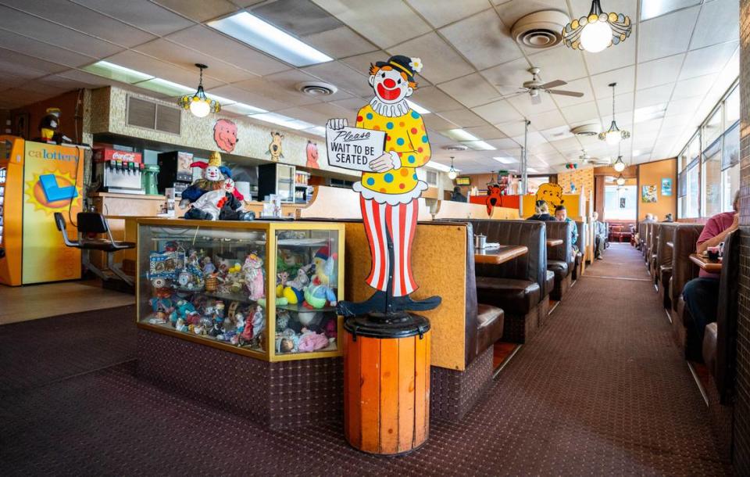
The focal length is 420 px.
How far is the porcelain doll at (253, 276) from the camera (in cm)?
208.0
